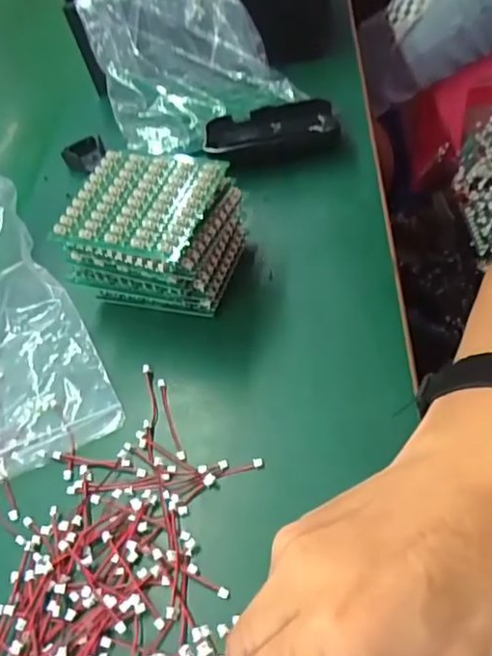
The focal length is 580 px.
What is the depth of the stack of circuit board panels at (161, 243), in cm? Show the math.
Opposite edges: (53, 233), (245, 233)
Actual size ≈ 12.7 cm
Size in the image = 245 - 53 = 192 px
Distance from the camera = focal length · actual size / size in the image = 580 · 12.7 / 192 = 38.4 cm
